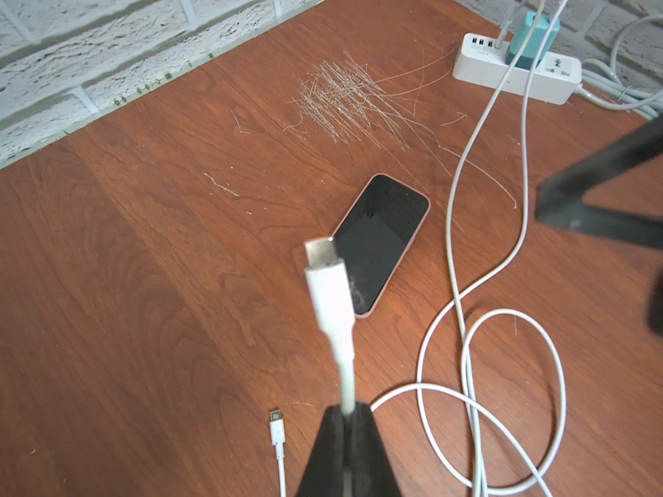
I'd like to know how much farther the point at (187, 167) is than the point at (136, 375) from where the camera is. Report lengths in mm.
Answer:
83 mm
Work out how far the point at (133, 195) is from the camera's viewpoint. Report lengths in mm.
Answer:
323 mm
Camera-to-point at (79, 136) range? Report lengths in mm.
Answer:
358 mm
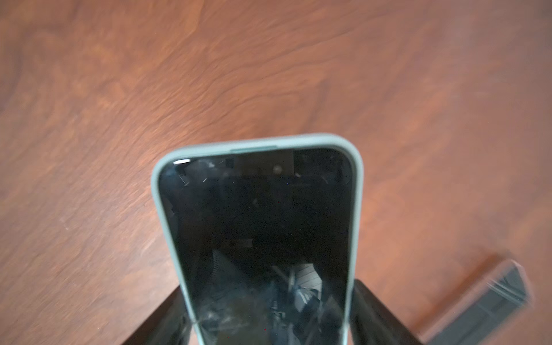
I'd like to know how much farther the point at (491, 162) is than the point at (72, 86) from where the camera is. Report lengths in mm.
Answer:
75 mm
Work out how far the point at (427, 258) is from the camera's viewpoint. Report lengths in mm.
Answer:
201 mm
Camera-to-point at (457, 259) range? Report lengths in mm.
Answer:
209 mm
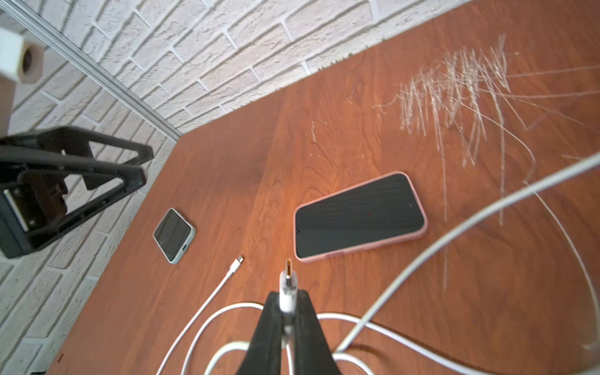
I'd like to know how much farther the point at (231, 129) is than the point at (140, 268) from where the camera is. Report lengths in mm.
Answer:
108 mm
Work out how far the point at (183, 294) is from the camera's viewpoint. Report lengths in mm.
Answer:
361 mm
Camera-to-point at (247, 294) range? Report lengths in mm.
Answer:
289 mm
